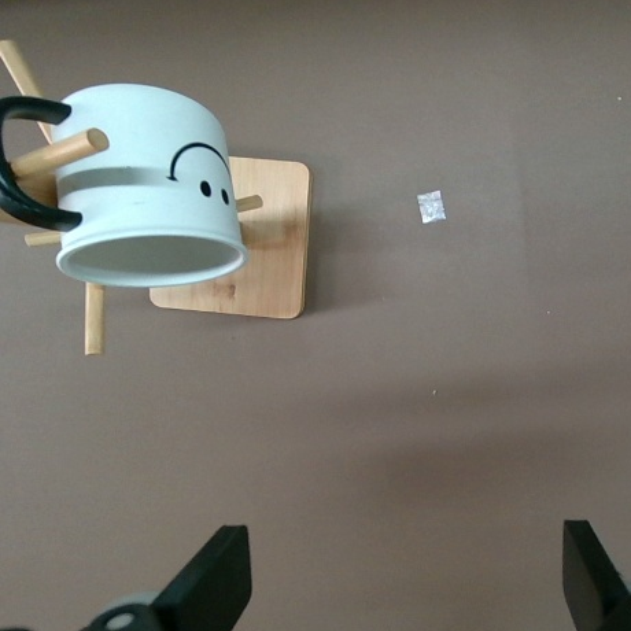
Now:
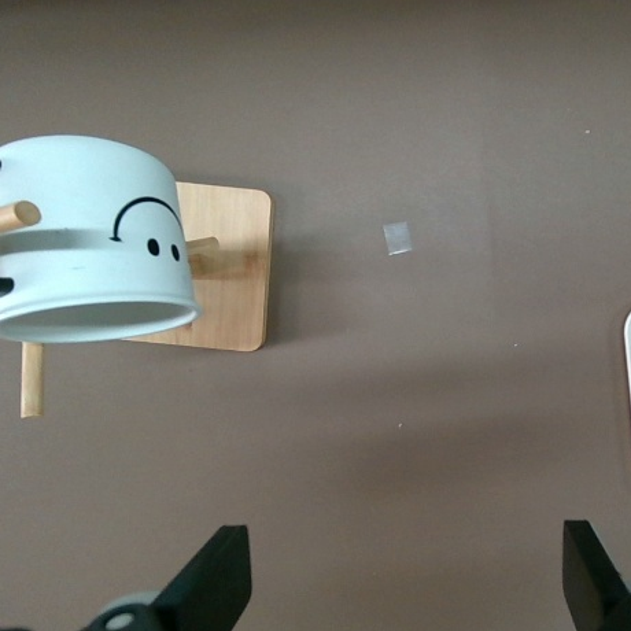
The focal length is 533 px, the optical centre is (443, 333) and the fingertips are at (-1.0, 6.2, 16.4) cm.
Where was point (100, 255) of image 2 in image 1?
[158, 192]
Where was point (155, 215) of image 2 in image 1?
[207, 160]
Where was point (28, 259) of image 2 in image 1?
[94, 194]
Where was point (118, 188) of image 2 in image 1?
[175, 133]
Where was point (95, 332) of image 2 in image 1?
[150, 278]
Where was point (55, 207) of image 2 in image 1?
[120, 147]
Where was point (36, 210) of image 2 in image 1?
[105, 138]
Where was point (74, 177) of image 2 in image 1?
[137, 120]
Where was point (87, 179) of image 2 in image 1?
[148, 122]
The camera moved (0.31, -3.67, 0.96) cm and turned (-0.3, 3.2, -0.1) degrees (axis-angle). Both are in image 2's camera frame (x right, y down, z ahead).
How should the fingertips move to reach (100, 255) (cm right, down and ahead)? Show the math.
Match in image 1: (158, 192)
Lens distortion: small
Without the rotation = (158, 192) rotated by (0.3, -3.2, 0.1) degrees = (118, 184)
Disparity in y = 184 - 255 = -71 px
Pixels from centre = 184 - 333 = -149 px
Depth = (focal length · move down - pixels from centre · move ahead) / disparity = (533 · (-3.67) - (-149) · 0.96) / (-71) = (-1956.11 - (-143.04)) / (-71) = -1813.07 / (-71) = 25.5 cm
Right of the camera = (x - centre x) · depth / focal length = (100 - 443) · 25.5 / 533 = -16.4 cm
Down from the camera = (y - centre y) · depth / focal length = (255 - 333) · 25.5 / 533 = -3.7 cm
Offset = (right, down, depth) - fingertips = (-16.4, -3.7, 25.5) - (-1.0, 6.2, 16.4) = (-15.4, -9.9, 9.1) cm
If I closed now, would that point be between the fingertips? no
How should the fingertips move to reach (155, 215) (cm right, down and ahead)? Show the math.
Match in image 1: (207, 160)
Lens distortion: small
Without the rotation = (207, 160) rotated by (0.3, -3.2, 0.1) degrees = (170, 152)
Disparity in y = 152 - 215 = -63 px
Pixels from centre = 152 - 333 = -181 px
Depth = (focal length · move down - pixels from centre · move ahead) / disparity = (533 · (-3.67) - (-181) · 0.96) / (-63) = (-1956.11 - (-173.76)) / (-63) = -1782.35 / (-63) = 28.3 cm
Right of the camera ≈ -15.4 cm
Down from the camera ≈ -6.4 cm
Offset = (right, down, depth) - fingertips = (-15.4, -6.4, 28.3) - (-1.0, 6.2, 16.4) = (-14.4, -12.6, 11.9) cm
If I closed now, would that point be between the fingertips? no
